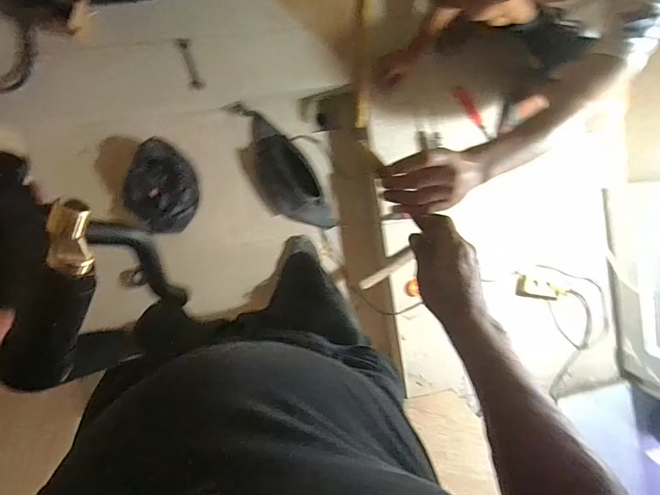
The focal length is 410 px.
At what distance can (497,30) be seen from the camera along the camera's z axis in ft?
3.700

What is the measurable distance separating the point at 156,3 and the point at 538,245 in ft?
4.942

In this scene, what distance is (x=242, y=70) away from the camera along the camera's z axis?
1196 mm

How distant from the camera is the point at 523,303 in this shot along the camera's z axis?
1353 mm

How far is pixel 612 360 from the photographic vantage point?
1.429m

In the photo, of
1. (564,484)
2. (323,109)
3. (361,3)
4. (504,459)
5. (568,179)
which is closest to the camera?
(564,484)

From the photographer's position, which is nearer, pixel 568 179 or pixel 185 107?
pixel 185 107

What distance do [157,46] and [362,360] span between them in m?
1.045

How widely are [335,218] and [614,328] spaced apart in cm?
102.0

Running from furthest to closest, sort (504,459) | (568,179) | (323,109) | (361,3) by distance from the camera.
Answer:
(568,179) → (323,109) → (361,3) → (504,459)

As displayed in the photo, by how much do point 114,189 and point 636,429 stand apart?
193.3 centimetres

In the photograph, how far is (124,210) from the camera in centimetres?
124.9

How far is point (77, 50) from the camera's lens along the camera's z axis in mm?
1093

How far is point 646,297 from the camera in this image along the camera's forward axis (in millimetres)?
1272

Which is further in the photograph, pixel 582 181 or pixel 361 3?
pixel 582 181

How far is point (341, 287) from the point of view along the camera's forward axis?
1394 mm

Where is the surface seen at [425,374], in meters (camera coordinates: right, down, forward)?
(0.302, 0.401, 1.303)

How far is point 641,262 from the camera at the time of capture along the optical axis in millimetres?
1270

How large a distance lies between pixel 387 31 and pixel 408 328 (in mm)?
897

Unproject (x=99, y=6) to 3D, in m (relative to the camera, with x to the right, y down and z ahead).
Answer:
(-0.588, -0.615, 1.052)

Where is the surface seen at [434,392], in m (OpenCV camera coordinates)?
(0.326, 0.453, 1.292)

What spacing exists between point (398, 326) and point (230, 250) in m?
0.587

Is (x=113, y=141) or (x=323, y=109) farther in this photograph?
(x=323, y=109)
